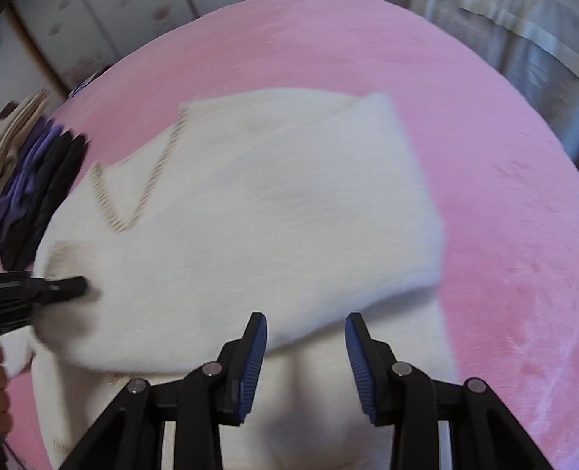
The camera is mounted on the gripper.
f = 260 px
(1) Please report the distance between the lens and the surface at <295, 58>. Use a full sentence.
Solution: The camera sees the surface at <295, 58> at a depth of 0.329 m.
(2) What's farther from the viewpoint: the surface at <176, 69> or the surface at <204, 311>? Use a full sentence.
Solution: Of the two, the surface at <176, 69> and the surface at <204, 311>, the farther is the surface at <176, 69>.
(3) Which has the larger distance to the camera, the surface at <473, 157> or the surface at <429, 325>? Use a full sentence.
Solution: Given the surface at <473, 157> and the surface at <429, 325>, the farther one from the lens is the surface at <473, 157>.
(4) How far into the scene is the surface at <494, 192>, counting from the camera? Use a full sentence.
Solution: The z-distance from the camera to the surface at <494, 192> is 0.167 m.
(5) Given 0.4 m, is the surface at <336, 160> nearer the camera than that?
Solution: yep
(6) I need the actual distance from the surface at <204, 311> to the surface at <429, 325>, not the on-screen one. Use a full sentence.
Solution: The Euclidean distance from the surface at <204, 311> to the surface at <429, 325> measures 0.156 m.
